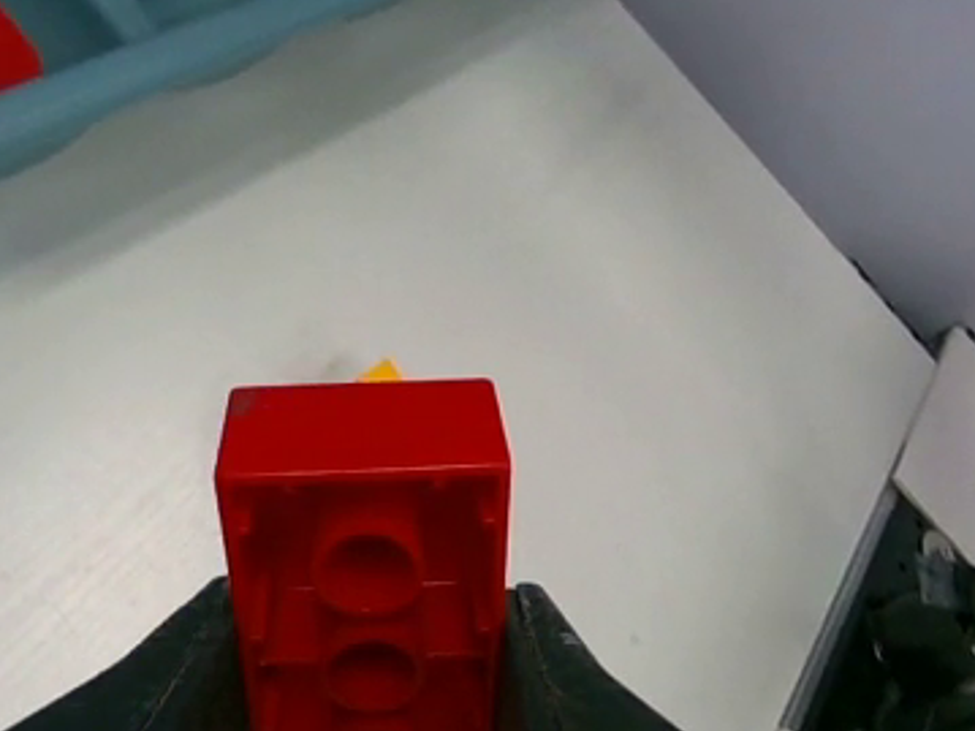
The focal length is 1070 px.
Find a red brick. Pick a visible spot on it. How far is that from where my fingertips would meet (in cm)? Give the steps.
Where the fingertips would meet: pixel (362, 607), depth: about 14.9 cm
Red brick: pixel (365, 607), depth: about 11.8 cm
Forward = object depth - fingertip depth = 11.8 - 14.9 = -3.1 cm
Right of the fingertips: about 0.1 cm
Down from the fingertips: about -0.4 cm
Straight-line distance = sqrt(forward^2 + right^2 + down^2) = sqrt((-3.1)^2 + 0.1^2 + (-0.4)^2) = 3.1 cm
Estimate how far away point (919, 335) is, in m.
0.79
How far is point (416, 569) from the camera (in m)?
0.12
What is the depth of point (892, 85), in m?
0.69
